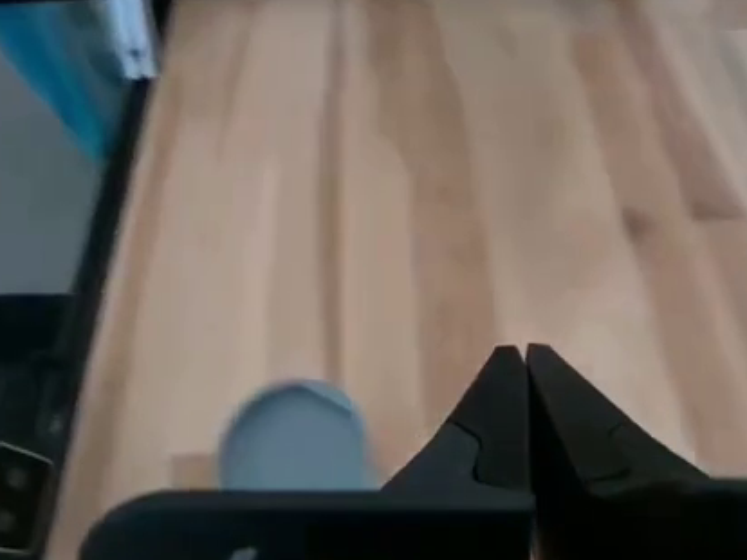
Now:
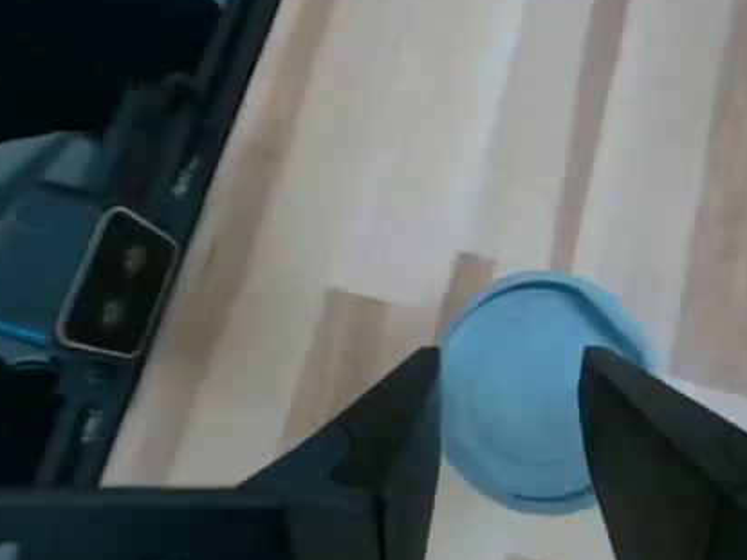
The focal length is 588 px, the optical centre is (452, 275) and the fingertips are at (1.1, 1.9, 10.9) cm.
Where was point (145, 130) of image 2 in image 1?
[17, 391]
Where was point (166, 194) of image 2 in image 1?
[45, 433]
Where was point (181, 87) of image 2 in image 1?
[43, 359]
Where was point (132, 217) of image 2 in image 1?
[10, 448]
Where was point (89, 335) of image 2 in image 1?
out of view
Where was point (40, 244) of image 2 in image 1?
out of view
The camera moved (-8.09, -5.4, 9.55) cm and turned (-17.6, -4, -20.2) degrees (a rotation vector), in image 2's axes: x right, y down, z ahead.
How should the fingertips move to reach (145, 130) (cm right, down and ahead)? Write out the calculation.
In image 1: (17, 391)
Lens distortion: small
Without the rotation = (17, 391) rotated by (17.6, 4, 20.2) degrees = (85, 64)
Parallax in y = 64 − 130 = -66 px
Pixels from centre = 64 − 275 = -211 px
Depth = (focal length × move down − pixels from centre × move ahead) / parallax = (588 × (-5.4) − (-211) × 9.55) / (-66) = (-3175.2 − (-2015.05)) / (-66) = -1160.15 / (-66) = 17.6 cm
Right of the camera = (x − centre x) × depth / focal length = (145 − 452) × 17.6 / 588 = -9.2 cm
Down from the camera = (y − centre y) × depth / focal length = (130 − 275) × 17.6 / 588 = -4.3 cm
Offset = (right, down, depth) − fingertips = (-9.2, -4.3, 17.6) − (1.1, 1.9, 10.9) = (-10.3, -6.2, 6.7) cm
Between the fingers? no
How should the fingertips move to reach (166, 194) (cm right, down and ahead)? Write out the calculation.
In image 1: (45, 433)
Lens distortion: small
Without the rotation = (45, 433) rotated by (17.6, 4, 20.2) degrees = (105, 114)
Parallax in y = 114 − 194 = -80 px
Pixels from centre = 114 − 275 = -161 px
Depth = (focal length × move down − pixels from centre × move ahead) / parallax = (588 × (-5.4) − (-161) × 9.55) / (-80) = (-3175.2 − (-1537.55)) / (-80) = -1637.65 / (-80) = 20.5 cm
Right of the camera = (x − centre x) × depth / focal length = (166 − 452) × 20.5 / 588 = -10.0 cm
Down from the camera = (y − centre y) × depth / focal length = (194 − 275) × 20.5 / 588 = -2.8 cm
Offset = (right, down, depth) − fingertips = (-10.0, -2.8, 20.5) − (1.1, 1.9, 10.9) = (-11.1, -4.7, 9.6) cm
Between the fingers? no
